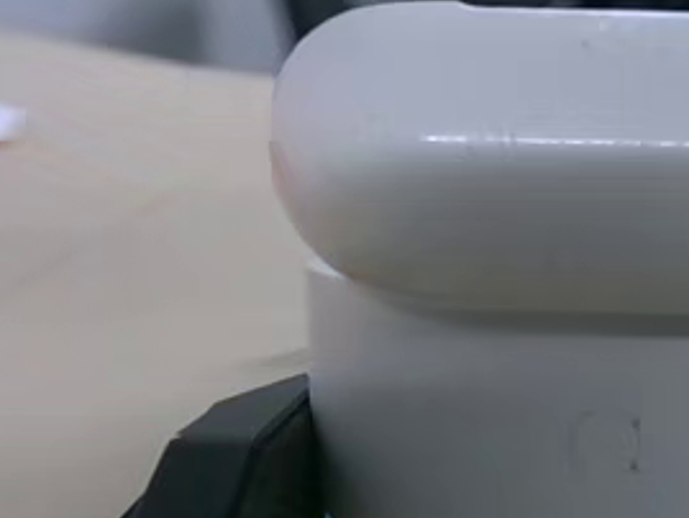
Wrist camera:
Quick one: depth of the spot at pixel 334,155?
about 77 mm
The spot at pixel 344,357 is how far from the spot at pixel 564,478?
about 21 mm
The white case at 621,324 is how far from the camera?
about 78 mm
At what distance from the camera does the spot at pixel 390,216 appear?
about 76 mm
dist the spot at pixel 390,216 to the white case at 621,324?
about 20 mm
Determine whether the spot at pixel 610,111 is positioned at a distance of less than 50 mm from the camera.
no
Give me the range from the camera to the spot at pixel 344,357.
about 87 mm
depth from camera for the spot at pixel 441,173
about 75 mm
